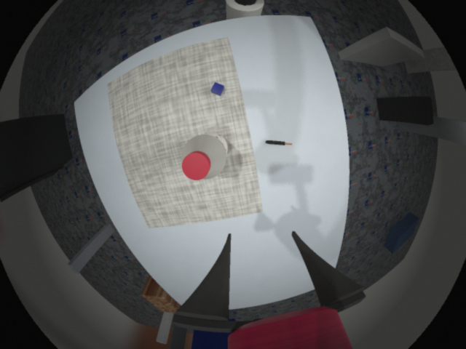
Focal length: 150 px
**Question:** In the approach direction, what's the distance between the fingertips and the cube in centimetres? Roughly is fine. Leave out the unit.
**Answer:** 18

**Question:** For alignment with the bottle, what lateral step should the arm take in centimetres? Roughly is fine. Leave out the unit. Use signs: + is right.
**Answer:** -6

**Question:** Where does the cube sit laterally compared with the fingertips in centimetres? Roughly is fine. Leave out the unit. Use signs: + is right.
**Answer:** -6

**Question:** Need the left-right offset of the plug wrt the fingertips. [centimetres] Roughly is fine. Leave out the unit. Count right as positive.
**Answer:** +6

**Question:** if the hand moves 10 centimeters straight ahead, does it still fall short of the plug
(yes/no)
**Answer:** yes

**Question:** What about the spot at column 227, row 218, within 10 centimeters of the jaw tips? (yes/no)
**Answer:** no

